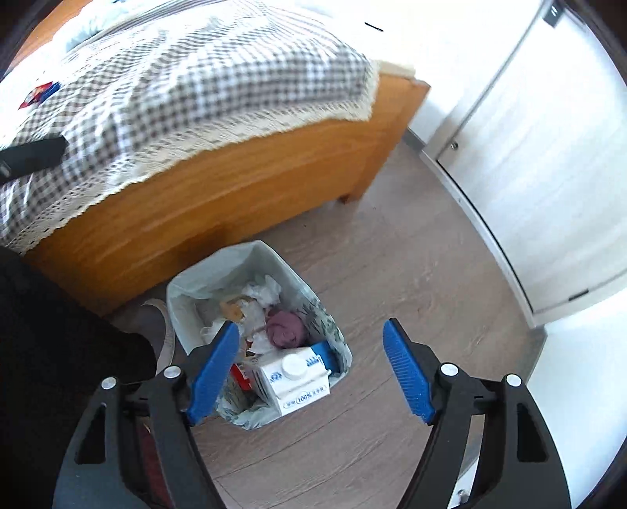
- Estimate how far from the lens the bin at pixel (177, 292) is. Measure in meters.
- 0.33 m
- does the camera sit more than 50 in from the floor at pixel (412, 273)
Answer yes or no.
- no
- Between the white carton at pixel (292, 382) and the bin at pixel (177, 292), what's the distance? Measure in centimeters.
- 22 cm
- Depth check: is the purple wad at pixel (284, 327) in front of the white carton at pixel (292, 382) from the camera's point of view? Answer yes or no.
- no
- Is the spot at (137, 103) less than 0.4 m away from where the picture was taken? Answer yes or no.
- yes
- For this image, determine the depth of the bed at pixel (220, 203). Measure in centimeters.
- 36 cm
